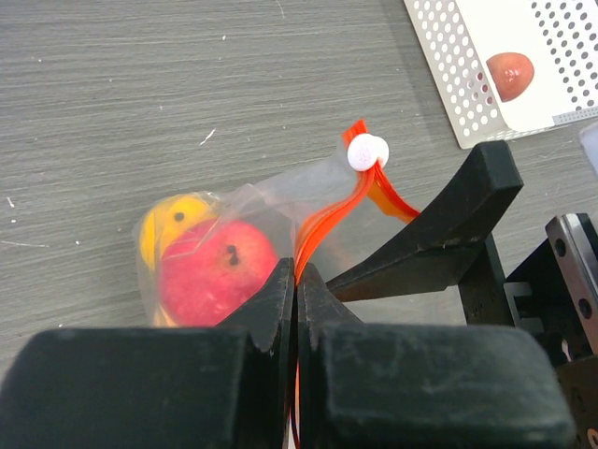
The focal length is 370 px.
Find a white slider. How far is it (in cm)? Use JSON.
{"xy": [366, 152], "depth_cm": 14.5}
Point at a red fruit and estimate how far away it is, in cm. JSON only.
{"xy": [216, 282], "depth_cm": 21.8}
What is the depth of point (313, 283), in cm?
11.6
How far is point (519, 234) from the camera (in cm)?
45.2
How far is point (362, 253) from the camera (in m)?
0.395
